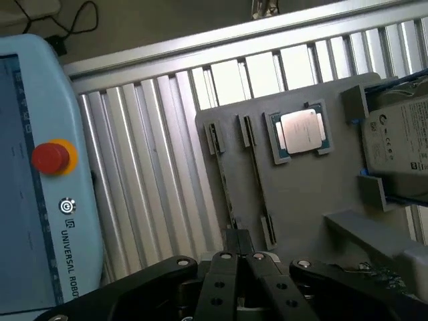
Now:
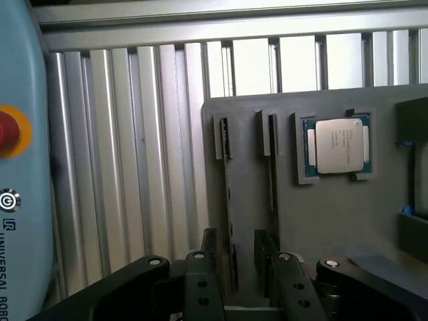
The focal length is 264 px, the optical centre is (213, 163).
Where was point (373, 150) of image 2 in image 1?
[327, 130]
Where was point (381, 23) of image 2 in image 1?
[320, 34]
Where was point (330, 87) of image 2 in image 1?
[289, 88]
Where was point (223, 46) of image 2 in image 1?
[204, 70]
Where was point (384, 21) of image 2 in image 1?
[323, 32]
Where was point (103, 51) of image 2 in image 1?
[116, 88]
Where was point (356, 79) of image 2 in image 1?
[309, 78]
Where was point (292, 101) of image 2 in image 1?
[261, 104]
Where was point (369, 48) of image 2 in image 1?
[315, 54]
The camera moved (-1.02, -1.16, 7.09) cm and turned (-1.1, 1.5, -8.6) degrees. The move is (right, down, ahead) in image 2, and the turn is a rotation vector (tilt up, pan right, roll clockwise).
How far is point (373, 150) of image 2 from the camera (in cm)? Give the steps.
In image 1: (327, 130)
Lens distortion: small
Corrected for the turn = (327, 130) rotated by (1.1, -1.5, 8.6) degrees = (323, 142)
Parallax in x = 323 - 373 = -50 px
Pixels from centre = 323 - 213 = 110 px
Depth = (focal length * move right - pixels from centre * move ahead) / parallax = (264 * (-1.02) - 110 * 7.09) / (-50) = (-269.28 - 779.9) / (-50) = -1049.18 / (-50) = 21.0 cm
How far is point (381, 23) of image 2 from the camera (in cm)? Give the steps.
In image 1: (320, 34)
Lens distortion: small
Corrected for the turn = (320, 34) rotated by (1.1, -1.5, 8.6) degrees = (331, 46)
Parallax in x = 331 - 381 = -50 px
Pixels from centre = 331 - 213 = 118 px
Depth = (focal length * move right - pixels from centre * move ahead) / parallax = (264 * (-1.02) - 118 * 7.09) / (-50) = (-269.28 - 836.62) / (-50) = -1105.9 / (-50) = 22.1 cm
